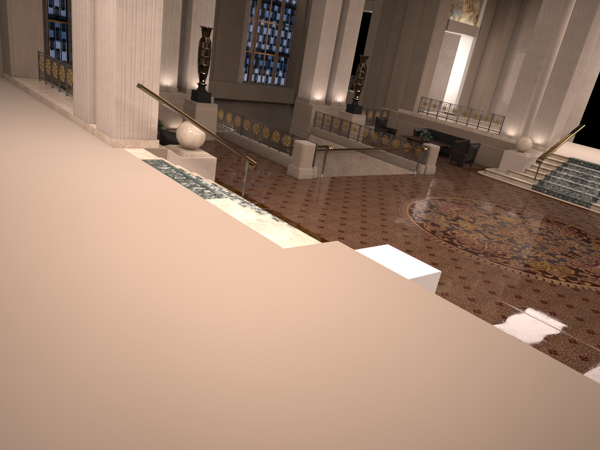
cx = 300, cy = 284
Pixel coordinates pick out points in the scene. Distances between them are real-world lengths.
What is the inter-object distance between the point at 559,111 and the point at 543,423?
15870 mm

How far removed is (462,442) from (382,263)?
9.85 feet

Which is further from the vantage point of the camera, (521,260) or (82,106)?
(521,260)

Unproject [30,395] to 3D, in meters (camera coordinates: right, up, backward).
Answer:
(-1.42, -0.59, -2.72)

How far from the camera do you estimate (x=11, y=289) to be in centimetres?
364

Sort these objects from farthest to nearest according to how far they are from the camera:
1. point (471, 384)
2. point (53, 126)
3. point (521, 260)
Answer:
point (521, 260) → point (53, 126) → point (471, 384)

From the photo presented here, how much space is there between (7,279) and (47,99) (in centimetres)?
739

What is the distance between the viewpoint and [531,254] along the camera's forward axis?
9.78 meters

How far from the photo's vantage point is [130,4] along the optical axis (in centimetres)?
709

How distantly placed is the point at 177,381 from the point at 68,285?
140 centimetres

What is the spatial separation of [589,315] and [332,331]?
5397 mm

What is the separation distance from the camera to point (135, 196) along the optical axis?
591cm

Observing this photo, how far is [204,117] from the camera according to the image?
45.5ft

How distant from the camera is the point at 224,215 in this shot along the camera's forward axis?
584 cm

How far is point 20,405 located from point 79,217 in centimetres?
284

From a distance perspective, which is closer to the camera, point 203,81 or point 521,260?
point 521,260

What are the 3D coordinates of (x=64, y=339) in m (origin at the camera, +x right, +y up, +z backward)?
(-1.47, -0.34, -3.22)

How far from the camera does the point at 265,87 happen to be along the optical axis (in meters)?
24.1

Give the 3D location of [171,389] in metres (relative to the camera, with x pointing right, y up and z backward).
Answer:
(-0.74, -0.60, -2.96)

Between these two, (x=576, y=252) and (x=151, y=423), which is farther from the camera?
(x=576, y=252)

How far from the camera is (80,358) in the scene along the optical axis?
10.1 ft

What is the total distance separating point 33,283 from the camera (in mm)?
3761

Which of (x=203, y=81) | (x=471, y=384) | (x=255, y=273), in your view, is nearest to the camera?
(x=471, y=384)
